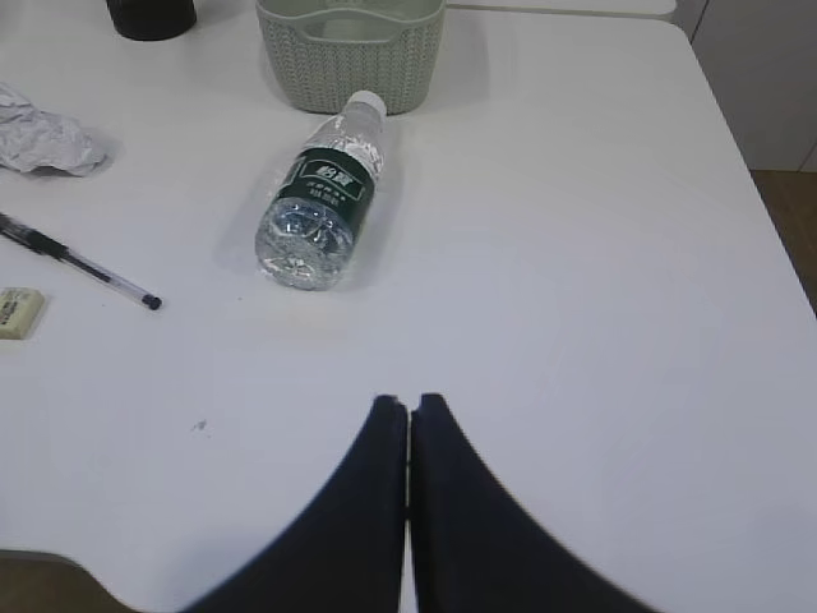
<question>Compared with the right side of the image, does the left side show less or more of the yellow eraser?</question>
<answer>More</answer>
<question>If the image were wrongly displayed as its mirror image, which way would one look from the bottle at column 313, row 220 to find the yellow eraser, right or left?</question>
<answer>Right</answer>
